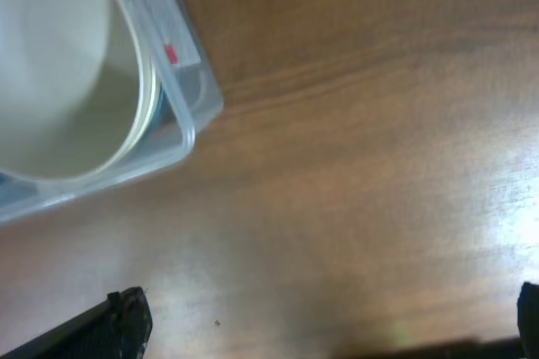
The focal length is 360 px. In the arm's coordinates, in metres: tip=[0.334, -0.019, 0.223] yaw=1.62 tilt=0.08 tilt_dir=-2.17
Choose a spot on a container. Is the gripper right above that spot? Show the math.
Container: at (10, 198)
Spot straight below the gripper: (343, 114)
Error right in the image ≈ -0.250 m
Error up in the image ≈ -0.053 m
Image right, in the arm's axes = (cos(yaw), sin(yaw)) = (cos(1.62), sin(1.62)) = (-0.049, 0.999)
Image up, in the arm's axes = (-sin(yaw), cos(yaw)) = (-0.999, -0.049)
Move = error right · image right + error up · image up = -0.250 · (-0.049, 0.999) + (-0.053) · (-0.999, -0.049) = (0.065, -0.247) m
Goal = tip + move = (0.334, -0.019) + (0.065, -0.247) = (0.399, -0.266) m
Distance to move = √(0.065² + (-0.247)²) = 0.255 m
Lined up (within 0.02 m)? 0.255 ≥ 0.02, so no
